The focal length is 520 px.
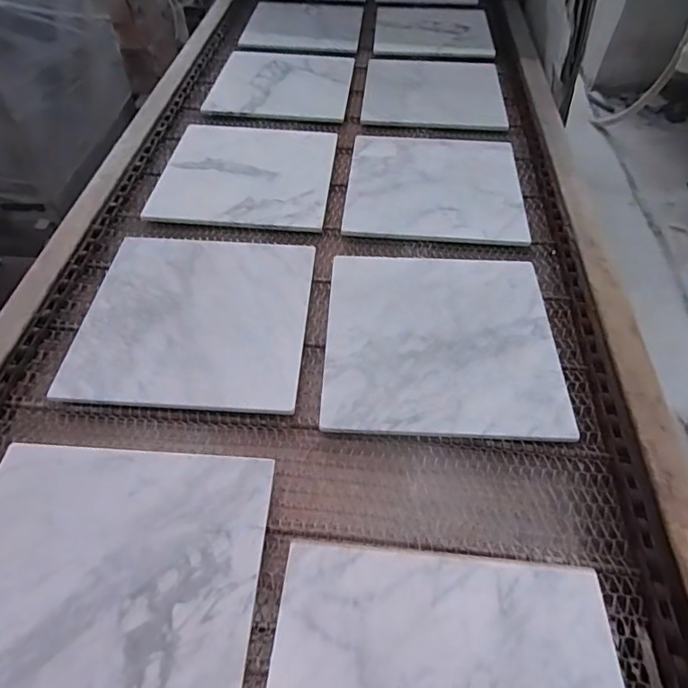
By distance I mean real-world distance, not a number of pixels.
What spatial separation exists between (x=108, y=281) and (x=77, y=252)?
0.100 metres

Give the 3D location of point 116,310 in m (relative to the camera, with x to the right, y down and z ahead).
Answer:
(-0.314, -0.046, 0.718)

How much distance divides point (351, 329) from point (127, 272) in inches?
13.79

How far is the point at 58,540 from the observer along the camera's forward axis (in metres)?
0.523

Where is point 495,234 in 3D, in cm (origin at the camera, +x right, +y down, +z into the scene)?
(24.2, -17.5, 83.1)

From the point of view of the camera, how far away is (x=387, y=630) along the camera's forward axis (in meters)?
0.475

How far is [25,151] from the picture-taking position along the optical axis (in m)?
1.578

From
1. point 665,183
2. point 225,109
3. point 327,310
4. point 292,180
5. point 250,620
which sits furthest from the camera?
point 665,183

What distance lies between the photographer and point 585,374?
2.211 feet

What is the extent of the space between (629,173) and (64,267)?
7.145 ft

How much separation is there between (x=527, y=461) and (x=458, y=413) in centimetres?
9.4

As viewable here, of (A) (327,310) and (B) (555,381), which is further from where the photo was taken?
(A) (327,310)

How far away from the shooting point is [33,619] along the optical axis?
0.483 meters

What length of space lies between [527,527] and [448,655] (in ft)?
0.526

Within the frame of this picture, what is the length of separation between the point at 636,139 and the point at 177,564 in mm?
2644

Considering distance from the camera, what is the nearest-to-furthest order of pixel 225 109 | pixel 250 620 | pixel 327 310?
pixel 250 620 → pixel 327 310 → pixel 225 109

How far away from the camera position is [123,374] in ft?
2.139

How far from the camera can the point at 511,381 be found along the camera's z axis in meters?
0.650

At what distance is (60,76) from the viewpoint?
5.486ft

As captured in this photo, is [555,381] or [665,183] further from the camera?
[665,183]

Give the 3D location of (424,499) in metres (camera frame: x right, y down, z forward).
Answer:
(0.087, 0.170, 0.572)

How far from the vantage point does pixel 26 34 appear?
147.8cm

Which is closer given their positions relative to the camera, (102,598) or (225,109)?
(102,598)
